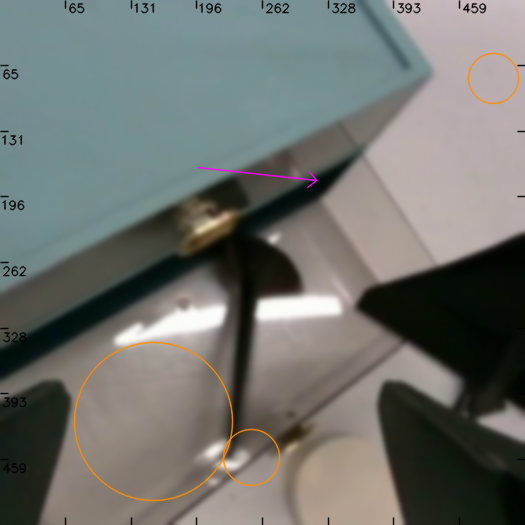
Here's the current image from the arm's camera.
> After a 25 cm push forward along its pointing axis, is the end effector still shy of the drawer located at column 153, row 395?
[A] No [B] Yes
A
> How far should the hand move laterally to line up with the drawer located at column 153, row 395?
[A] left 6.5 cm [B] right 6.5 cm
A
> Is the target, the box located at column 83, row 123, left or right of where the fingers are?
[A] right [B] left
B
